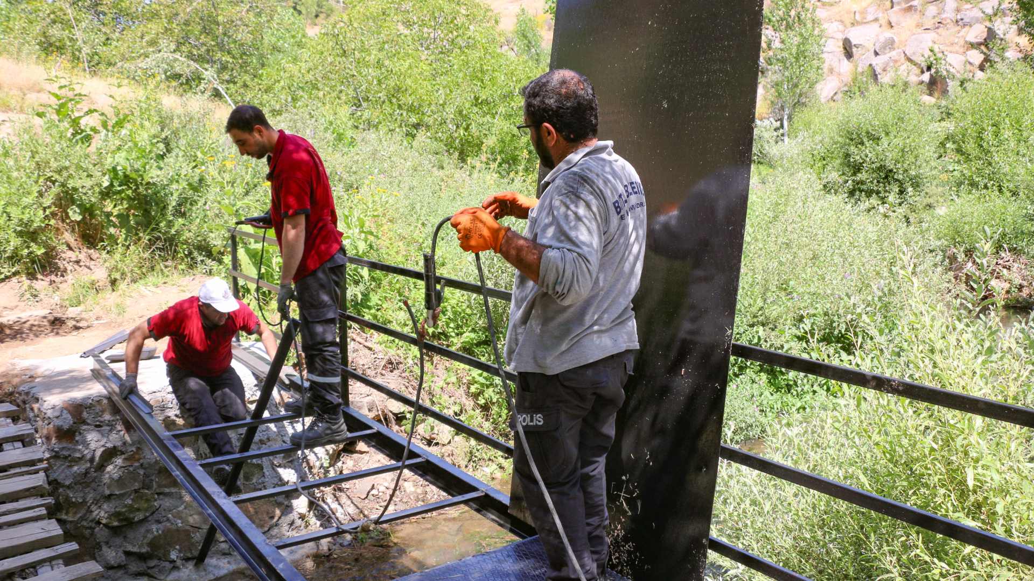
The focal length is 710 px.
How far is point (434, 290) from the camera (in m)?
2.70
